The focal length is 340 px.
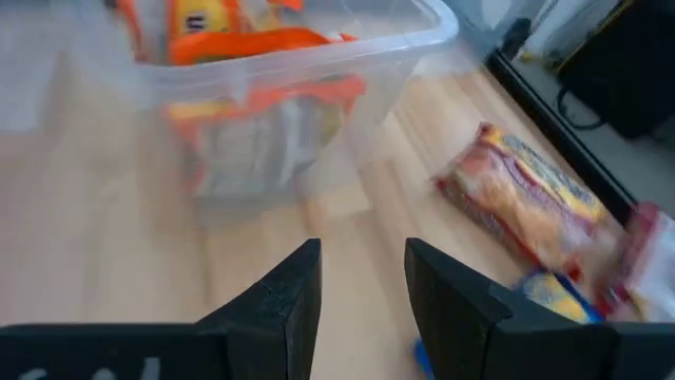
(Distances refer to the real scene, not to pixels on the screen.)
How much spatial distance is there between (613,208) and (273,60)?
0.378 meters

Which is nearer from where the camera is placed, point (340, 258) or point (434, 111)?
point (340, 258)

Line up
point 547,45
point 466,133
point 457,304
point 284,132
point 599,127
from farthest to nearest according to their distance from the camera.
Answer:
point 547,45 > point 599,127 > point 466,133 > point 284,132 > point 457,304

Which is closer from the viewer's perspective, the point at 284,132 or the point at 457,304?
the point at 457,304

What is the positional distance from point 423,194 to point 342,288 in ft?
0.393

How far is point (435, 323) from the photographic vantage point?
0.083m

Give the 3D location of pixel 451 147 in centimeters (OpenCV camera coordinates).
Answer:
(12.2, -4.7, 35.5)

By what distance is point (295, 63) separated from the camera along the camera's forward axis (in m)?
0.145

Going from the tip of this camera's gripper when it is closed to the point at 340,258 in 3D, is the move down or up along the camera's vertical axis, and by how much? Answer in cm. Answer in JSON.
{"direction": "down", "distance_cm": 3.1}

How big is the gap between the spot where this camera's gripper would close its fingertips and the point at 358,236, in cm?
16.2

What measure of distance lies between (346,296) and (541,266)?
0.158 meters

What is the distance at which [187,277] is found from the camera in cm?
22.4

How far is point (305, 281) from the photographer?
7.4cm

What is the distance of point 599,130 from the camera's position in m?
1.938

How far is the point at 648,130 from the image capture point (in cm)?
182.6

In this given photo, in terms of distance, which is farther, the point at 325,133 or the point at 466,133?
the point at 466,133

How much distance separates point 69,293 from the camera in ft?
0.670

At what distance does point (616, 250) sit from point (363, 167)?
0.229 metres

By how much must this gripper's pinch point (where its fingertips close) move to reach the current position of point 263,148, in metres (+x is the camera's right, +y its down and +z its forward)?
(-0.054, -0.045, 0.101)

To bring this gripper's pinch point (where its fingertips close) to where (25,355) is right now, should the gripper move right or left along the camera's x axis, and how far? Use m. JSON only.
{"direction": "left", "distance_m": 0.042}

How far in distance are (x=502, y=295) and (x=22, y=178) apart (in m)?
0.307

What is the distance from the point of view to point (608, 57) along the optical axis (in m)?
1.811

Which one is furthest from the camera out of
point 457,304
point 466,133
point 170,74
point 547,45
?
point 547,45

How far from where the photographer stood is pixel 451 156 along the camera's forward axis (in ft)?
1.139

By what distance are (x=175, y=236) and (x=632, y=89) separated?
2356 millimetres

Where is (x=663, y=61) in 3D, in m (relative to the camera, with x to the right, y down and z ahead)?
(1.608, -0.636, 1.659)

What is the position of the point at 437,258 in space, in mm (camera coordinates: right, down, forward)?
(27, 17, 88)
